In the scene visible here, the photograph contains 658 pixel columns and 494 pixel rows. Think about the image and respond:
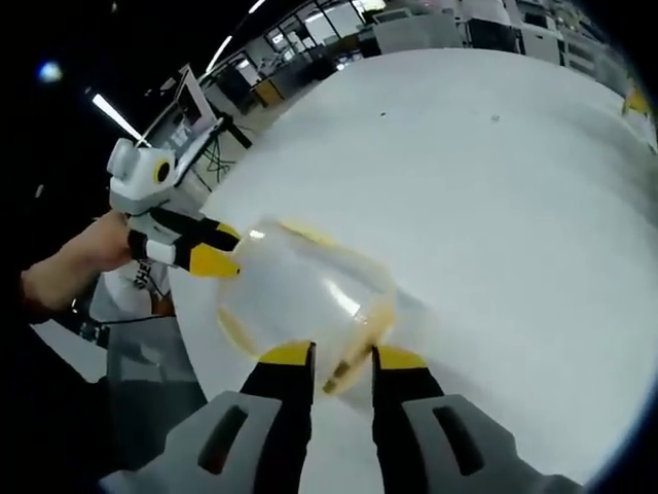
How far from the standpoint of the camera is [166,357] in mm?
291

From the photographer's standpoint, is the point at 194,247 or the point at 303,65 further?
the point at 303,65

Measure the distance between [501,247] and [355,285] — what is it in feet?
0.499

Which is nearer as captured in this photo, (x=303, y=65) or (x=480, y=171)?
(x=480, y=171)

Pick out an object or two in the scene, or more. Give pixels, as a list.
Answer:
- container [298,300]

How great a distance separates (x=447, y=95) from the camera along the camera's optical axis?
312 millimetres

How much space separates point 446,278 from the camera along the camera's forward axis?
180mm

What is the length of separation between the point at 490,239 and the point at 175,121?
610.7 cm

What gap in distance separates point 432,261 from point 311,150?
0.339 m

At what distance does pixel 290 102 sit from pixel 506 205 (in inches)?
186.75

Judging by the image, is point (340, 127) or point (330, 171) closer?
point (330, 171)

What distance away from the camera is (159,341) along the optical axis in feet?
1.017

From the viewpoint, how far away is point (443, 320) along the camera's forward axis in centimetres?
16.4

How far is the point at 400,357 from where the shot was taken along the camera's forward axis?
0.300ft

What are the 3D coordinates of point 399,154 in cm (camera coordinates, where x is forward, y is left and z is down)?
(28.6, -9.0, -13.7)

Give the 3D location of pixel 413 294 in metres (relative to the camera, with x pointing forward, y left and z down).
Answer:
(0.189, -0.070, 0.041)

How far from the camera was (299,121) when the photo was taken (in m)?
0.550

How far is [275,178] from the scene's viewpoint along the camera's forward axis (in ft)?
1.402
